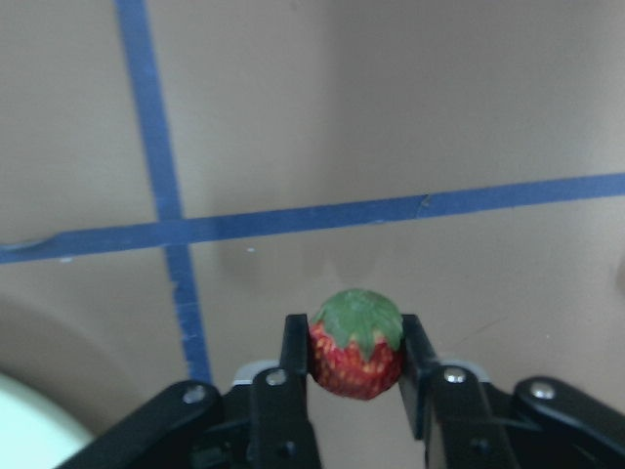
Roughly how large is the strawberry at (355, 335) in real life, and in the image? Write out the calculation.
Real size ~ 3.4 cm
Endpoints: (355, 289), (355, 398)
Apparent size = 398 - 289 = 109 px
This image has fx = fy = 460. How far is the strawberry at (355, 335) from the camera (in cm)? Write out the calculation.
Depth = focal length * real size / apparent size = 460 * 3.4 / 109 = 14.3 cm
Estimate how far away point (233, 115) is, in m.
0.151
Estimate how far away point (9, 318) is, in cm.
15.6
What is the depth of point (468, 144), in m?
0.169
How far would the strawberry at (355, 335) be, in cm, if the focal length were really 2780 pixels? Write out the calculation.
Depth = focal length * real size / apparent size = 2780 * 3.4 / 109 = 86.7 cm
